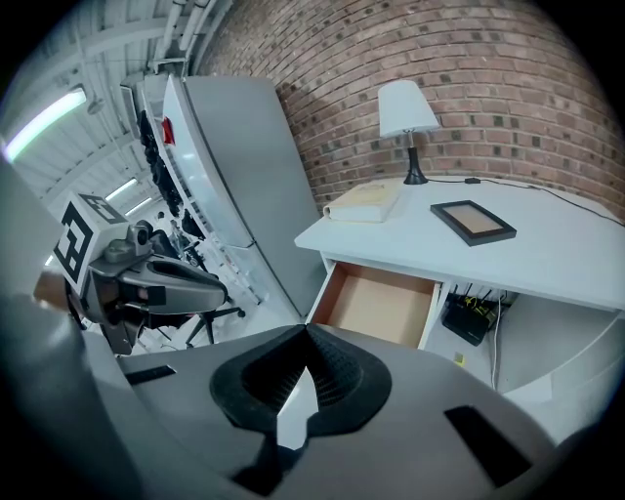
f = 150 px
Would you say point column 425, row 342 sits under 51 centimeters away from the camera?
Yes.
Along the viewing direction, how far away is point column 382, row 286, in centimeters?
42.7 centimeters.
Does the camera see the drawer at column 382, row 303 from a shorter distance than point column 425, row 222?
No.
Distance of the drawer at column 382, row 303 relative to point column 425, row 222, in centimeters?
26.1 centimeters.
